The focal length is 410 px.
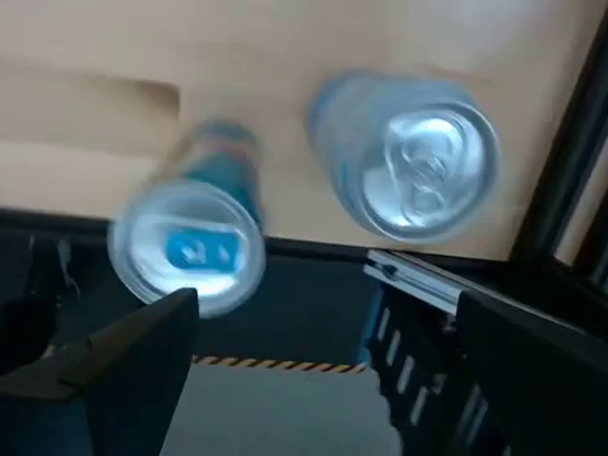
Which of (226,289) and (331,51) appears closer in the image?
(226,289)

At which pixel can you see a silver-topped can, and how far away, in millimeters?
[423,157], 154 millimeters

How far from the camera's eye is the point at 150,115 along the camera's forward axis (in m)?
0.253

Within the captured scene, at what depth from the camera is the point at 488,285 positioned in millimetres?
328

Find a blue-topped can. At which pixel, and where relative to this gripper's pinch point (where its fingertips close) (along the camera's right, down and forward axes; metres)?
[190,248], offset (-0.048, -0.012, 0.037)

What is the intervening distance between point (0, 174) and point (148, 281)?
0.597ft

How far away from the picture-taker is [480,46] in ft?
0.860

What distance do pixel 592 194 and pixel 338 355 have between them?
0.762 feet

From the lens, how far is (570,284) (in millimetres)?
270

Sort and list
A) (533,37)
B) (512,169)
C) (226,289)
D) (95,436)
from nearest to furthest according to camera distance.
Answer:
(95,436) → (226,289) → (533,37) → (512,169)

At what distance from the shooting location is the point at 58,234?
27.5cm

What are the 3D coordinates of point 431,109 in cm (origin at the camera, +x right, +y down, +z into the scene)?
(4.6, -4.3, 14.9)

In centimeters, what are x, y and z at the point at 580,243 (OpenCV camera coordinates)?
(21.9, 1.3, 33.0)

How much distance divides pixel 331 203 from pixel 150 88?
0.139 metres

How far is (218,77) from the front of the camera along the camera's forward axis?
249mm

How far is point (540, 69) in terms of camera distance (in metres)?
0.273

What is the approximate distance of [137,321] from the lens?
81 mm

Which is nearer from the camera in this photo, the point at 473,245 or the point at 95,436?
the point at 95,436

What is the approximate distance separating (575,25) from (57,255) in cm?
37.6
